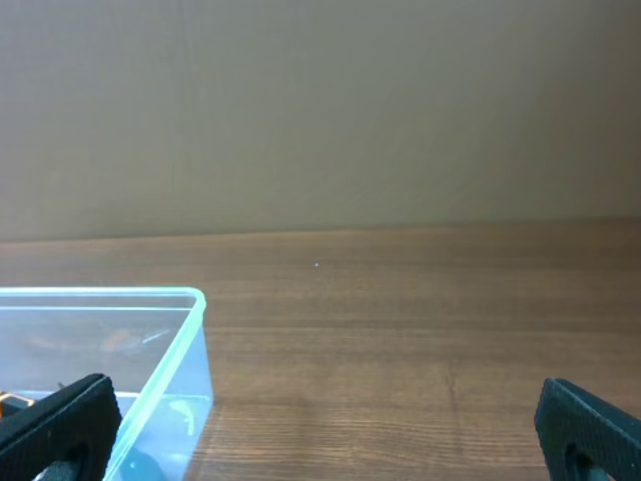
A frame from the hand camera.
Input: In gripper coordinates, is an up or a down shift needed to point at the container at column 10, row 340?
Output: For pointing at the container at column 10, row 340, the required vertical shift in gripper coordinates is down.
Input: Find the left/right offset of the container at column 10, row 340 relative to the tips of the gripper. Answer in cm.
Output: The TCP must translate sideways to align with the container at column 10, row 340, by 25.8 centimetres left.
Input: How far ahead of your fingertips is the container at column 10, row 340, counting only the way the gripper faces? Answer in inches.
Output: Along where the gripper points, the separation between its tips and the container at column 10, row 340 is 8.1 inches.
